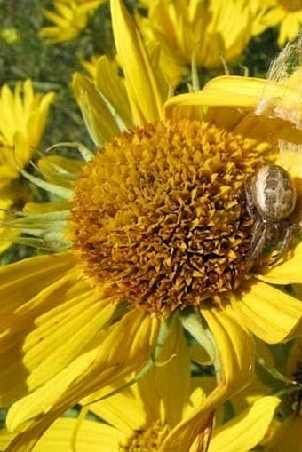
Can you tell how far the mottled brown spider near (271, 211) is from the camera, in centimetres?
Somewhere near 21.7 centimetres.
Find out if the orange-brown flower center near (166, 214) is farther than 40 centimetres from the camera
nope
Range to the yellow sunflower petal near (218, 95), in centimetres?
Approximately 21.9 centimetres.
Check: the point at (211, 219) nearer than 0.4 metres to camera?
yep
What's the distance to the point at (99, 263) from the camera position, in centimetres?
The depth is 22.7 centimetres.
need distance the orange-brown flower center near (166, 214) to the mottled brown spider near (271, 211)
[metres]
I get 0.015 metres.
